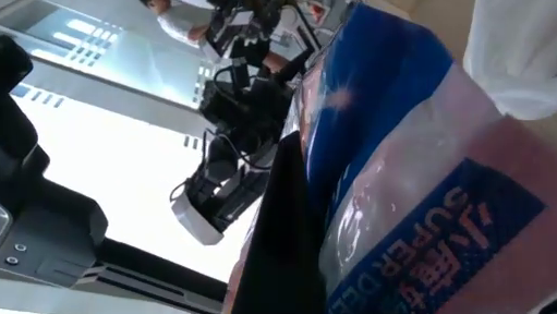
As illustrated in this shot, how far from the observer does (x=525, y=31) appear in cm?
42.3

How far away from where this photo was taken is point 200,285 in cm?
39.6

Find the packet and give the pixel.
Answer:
(442, 190)

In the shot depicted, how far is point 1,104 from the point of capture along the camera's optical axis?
253 mm

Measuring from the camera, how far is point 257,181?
2.427 ft

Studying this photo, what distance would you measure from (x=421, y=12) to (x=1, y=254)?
2.662 feet

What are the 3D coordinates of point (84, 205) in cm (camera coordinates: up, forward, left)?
(-4.4, 31.9, 17.4)

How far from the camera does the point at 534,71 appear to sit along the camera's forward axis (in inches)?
17.23

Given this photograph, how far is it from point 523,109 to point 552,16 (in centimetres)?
11.9

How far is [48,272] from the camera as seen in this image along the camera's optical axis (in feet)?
1.043

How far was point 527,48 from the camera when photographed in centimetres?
43.0

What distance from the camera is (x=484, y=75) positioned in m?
0.412

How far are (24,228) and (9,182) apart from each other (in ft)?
0.143

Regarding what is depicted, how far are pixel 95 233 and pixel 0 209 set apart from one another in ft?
0.263

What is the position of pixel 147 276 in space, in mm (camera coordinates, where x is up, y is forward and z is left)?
(-122, 360, 133)

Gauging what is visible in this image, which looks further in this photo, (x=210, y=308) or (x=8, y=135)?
(x=210, y=308)
